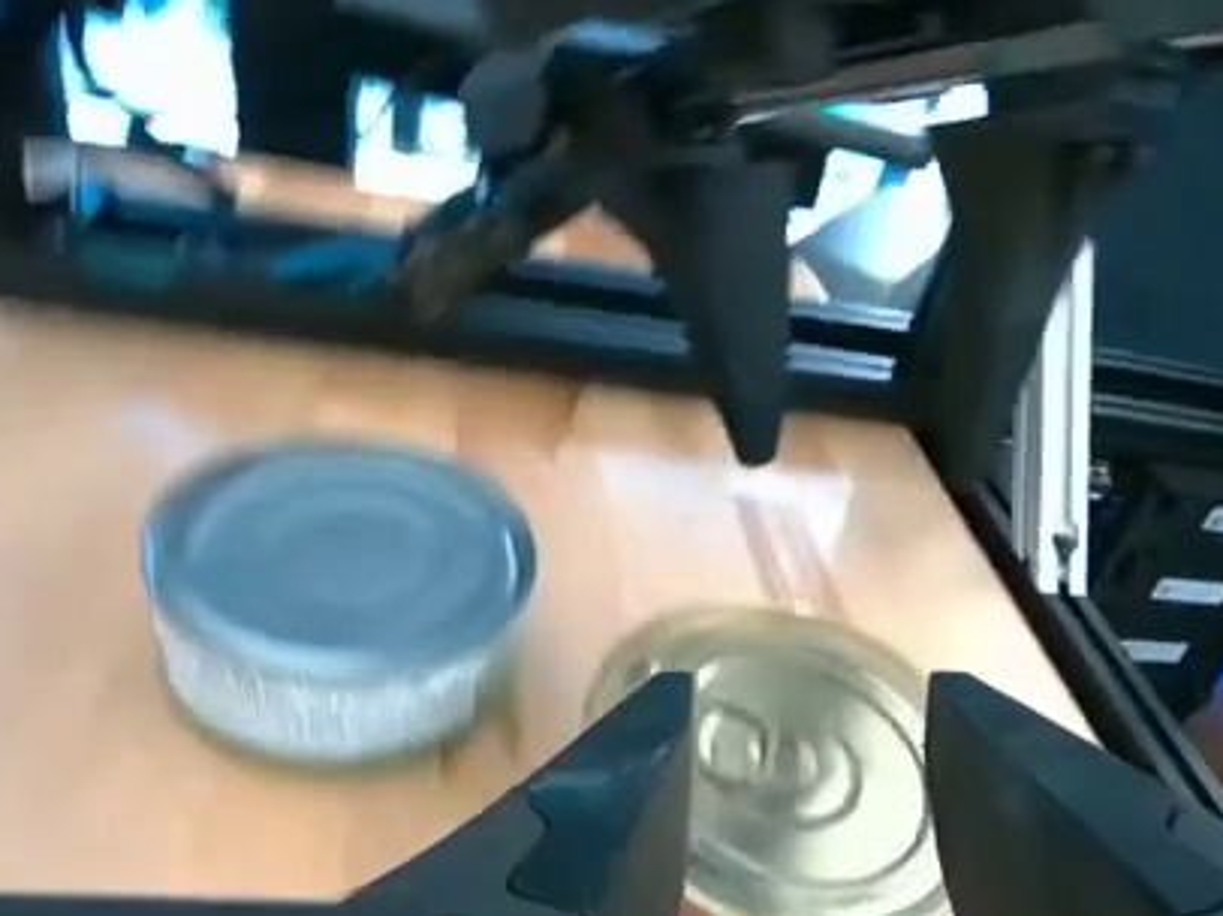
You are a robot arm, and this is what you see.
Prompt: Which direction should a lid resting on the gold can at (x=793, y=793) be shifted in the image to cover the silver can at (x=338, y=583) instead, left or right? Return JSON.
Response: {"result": "left"}

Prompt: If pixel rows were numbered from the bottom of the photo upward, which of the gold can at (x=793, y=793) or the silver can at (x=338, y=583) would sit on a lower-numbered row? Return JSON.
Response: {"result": "the gold can"}

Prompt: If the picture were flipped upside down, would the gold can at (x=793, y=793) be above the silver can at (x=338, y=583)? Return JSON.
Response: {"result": "yes"}

